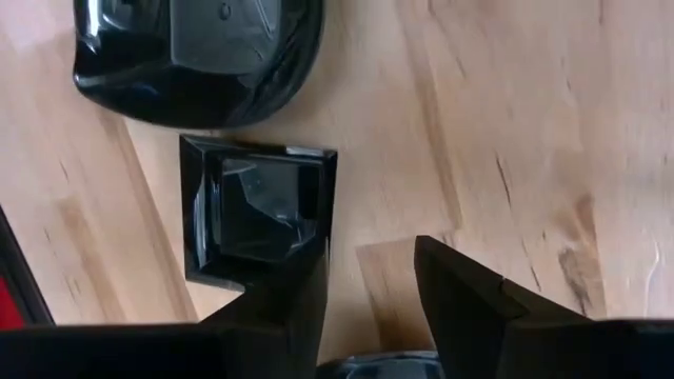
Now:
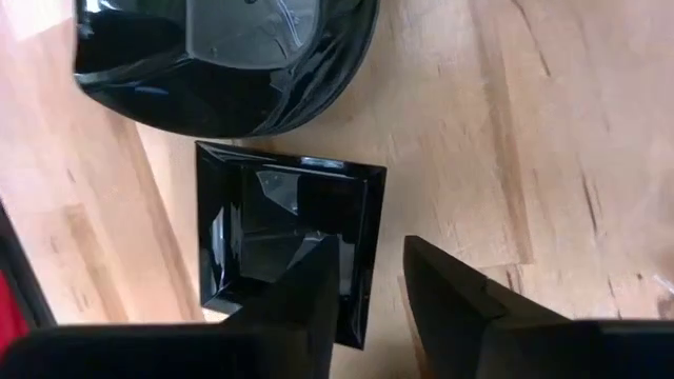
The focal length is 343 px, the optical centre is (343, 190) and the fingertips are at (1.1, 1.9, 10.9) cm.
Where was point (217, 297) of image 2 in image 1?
[200, 271]
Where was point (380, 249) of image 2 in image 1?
[336, 221]
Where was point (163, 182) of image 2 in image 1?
[150, 171]
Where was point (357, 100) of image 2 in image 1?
[315, 97]
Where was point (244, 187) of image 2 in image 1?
[222, 174]
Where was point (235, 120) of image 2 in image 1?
[213, 115]
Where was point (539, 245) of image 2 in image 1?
[467, 214]
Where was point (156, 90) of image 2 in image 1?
[147, 90]
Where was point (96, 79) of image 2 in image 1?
[96, 82]
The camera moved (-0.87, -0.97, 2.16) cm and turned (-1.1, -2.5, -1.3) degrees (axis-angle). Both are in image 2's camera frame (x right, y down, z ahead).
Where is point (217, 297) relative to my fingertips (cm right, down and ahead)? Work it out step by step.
Same point in image 1: (200, 271)
Lens distortion: small
Without the rotation = (200, 271) rotated by (1.1, 2.5, 1.3) degrees = (216, 260)
Parallax in y = 260 - 297 = -37 px
Pixels from centre = 260 - 190 = 70 px
Depth = (focal length * move down - pixels from centre * move ahead) / parallax = (343 * (-0.97) - 70 * 2.16) / (-37) = (-332.71 - 151.2) / (-37) = -483.91 / (-37) = 13.1 cm
Right of the camera = (x - centre x) * depth / focal length = (217 - 343) * 13.1 / 343 = -4.8 cm
Down from the camera = (y - centre y) * depth / focal length = (297 - 190) * 13.1 / 343 = 4.1 cm
From the fingertips = (right, down, depth) - fingertips = (-4.8, 4.1, 13.1) - (1.1, 1.9, 10.9) = (-5.9, 2.2, 2.2) cm
If I closed now, would that point be between the fingertips? no
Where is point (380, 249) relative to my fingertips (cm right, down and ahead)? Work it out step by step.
Same point in image 1: (336, 221)
Lens distortion: small
Without the rotation = (336, 221) rotated by (1.1, 2.5, 1.3) degrees = (350, 214)
Parallax in y = 214 - 249 = -35 px
Pixels from centre = 214 - 190 = 24 px
Depth = (focal length * move down - pixels from centre * move ahead) / parallax = (343 * (-0.97) - 24 * 2.16) / (-35) = (-332.71 - 51.84) / (-35) = -384.55 / (-35) = 11.0 cm
Right of the camera = (x - centre x) * depth / focal length = (380 - 343) * 11.0 / 343 = 1.2 cm
Down from the camera = (y - centre y) * depth / focal length = (249 - 190) * 11.0 / 343 = 1.9 cm
From the fingertips = (right, down, depth) - fingertips = (1.2, 1.9, 11.0) - (1.1, 1.9, 10.9) = (0.1, 0.0, 0.1) cm
If I closed now, would that point be between the fingertips? yes
